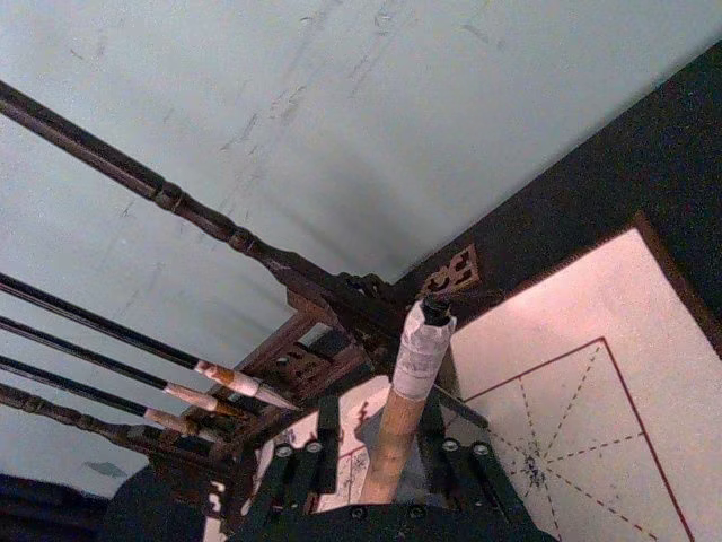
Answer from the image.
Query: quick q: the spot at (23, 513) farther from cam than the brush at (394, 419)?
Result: Yes
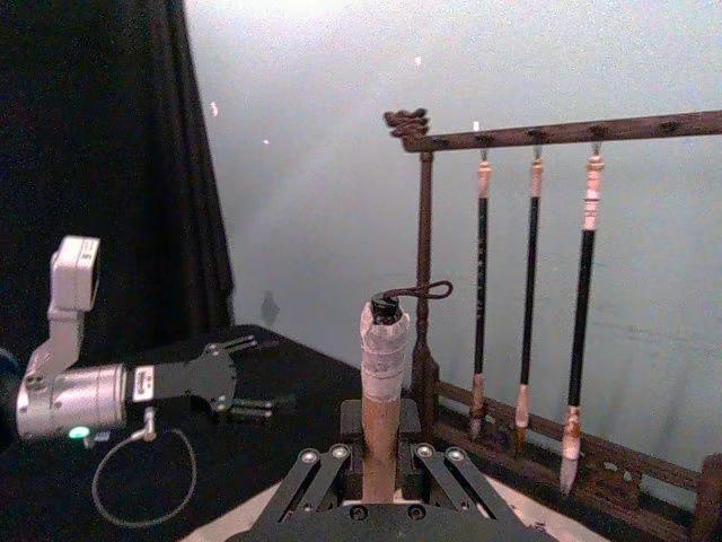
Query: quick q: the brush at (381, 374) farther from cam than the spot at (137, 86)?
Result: No
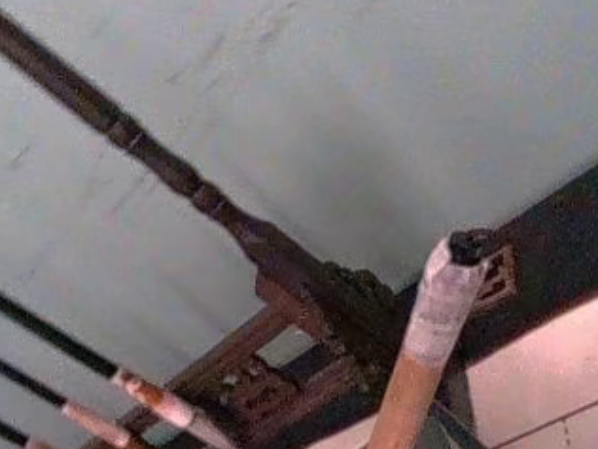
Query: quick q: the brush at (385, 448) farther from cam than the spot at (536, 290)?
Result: No
